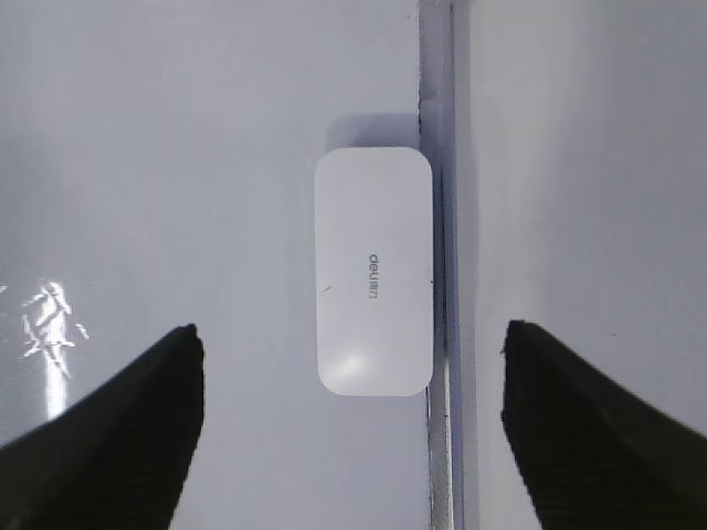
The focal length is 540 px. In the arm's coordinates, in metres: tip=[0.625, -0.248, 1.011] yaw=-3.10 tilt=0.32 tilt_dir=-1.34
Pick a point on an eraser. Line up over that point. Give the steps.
Eraser: at (373, 272)
Where the gripper would land: (363, 262)
Error right in the image ≈ 0.005 m
Error up in the image ≈ -0.004 m
Image right, in the arm's axes = (cos(yaw), sin(yaw)) = (cos(-3.10), sin(-3.10)) = (-0.999, -0.042)
Image up, in the arm's axes = (-sin(yaw), cos(yaw)) = (0.042, -0.999)
Move = error right × image right + error up × image up = 0.005 × (-0.999, -0.042) + (-0.004) × (0.042, -0.999) = (-0.005, 0.004) m
Goal = tip + move = (0.625, -0.248) + (-0.005, 0.004) = (0.620, -0.244) m
Length of the move = √((-0.005)² + 0.004²) = 0.006 m
Lined up before moving (within 0.02 m)? 0.006 < 0.02, so yes
